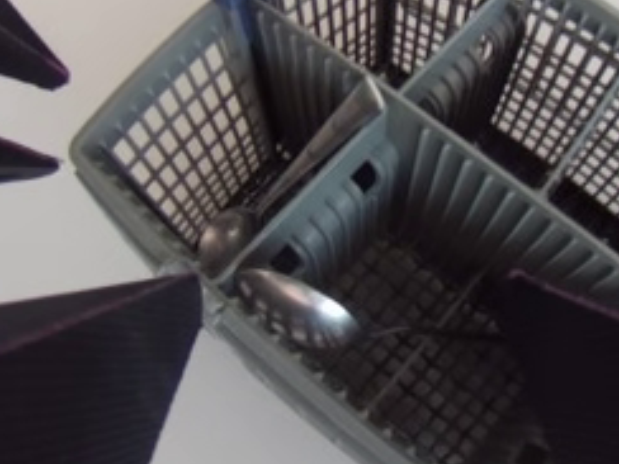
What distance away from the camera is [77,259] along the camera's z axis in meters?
0.273

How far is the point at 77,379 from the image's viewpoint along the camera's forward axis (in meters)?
0.070

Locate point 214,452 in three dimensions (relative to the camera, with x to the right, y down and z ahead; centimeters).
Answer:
(-4.3, 9.8, 24.0)

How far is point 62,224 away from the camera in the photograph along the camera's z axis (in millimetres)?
279

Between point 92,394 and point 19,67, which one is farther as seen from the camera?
point 19,67

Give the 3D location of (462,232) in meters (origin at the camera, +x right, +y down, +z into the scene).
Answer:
(0.055, 0.001, 0.205)

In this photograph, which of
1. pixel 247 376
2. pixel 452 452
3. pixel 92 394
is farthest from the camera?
pixel 247 376

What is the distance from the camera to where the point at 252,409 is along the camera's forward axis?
24.5cm

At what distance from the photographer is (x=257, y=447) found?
23.9 cm

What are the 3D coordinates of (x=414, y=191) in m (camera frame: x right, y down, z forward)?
(0.038, -0.014, 0.205)

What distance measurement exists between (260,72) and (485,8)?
89mm

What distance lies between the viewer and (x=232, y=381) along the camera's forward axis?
0.249 metres

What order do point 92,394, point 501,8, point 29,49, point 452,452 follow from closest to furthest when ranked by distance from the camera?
point 92,394 < point 29,49 < point 501,8 < point 452,452

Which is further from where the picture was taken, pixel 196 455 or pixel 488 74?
pixel 196 455

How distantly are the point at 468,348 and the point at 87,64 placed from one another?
25.6 centimetres

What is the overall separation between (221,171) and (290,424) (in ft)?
0.377

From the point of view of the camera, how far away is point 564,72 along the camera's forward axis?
0.207 metres

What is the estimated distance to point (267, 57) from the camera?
0.675 ft

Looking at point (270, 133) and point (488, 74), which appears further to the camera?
point (270, 133)

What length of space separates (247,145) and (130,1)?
0.149 metres

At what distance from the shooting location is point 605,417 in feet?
0.246

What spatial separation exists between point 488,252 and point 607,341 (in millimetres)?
131

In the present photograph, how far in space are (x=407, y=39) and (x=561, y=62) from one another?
2.91 inches
